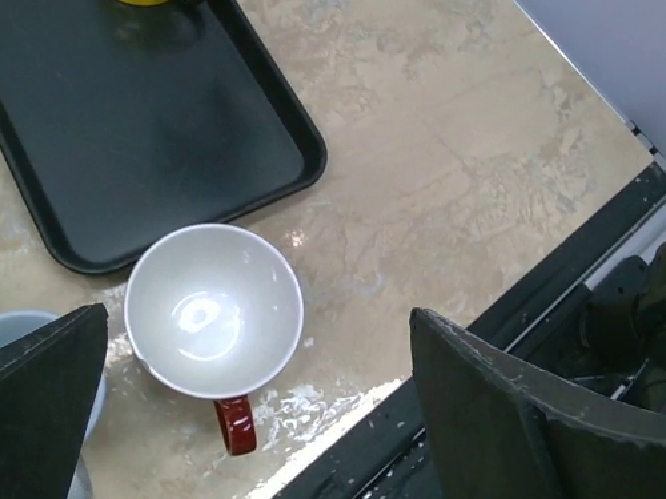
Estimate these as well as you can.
Query: Is the gripper located right or left of the black tray at (x=145, y=121) in the camera view?
Result: right
Query: to bring the black tray at (x=145, y=121) to the white cup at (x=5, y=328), closer to camera or farther from camera?
Result: closer
Query: Someone wants to drag the black tray at (x=145, y=121) to the white cup. Do they drag it right or left in the picture?
Result: left
Query: To get the black tray at (x=145, y=121) onto the white cup, is the required image direction down or up?
Result: down
